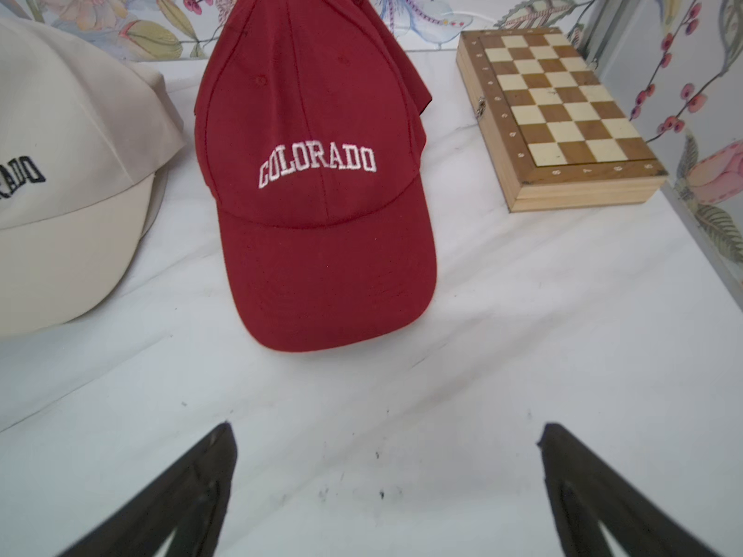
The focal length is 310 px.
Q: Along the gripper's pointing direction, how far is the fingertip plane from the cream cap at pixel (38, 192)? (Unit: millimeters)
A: The cream cap at pixel (38, 192): 152 mm.
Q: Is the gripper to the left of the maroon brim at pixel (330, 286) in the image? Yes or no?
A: no
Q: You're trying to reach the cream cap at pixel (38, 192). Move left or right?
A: Going by the photo, left.
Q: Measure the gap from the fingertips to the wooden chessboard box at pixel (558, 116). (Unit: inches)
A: 12.1 in.
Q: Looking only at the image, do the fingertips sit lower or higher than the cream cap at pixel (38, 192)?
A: In the image, the fingertips appear lower than the cream cap at pixel (38, 192).
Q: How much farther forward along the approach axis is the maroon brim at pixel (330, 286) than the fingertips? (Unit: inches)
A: Around 4.5 in forward.
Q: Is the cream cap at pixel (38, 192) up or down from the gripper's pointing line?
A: Go up.
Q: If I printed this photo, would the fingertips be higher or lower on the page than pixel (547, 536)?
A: In the photo, the fingertips appear higher than pixel (547, 536).
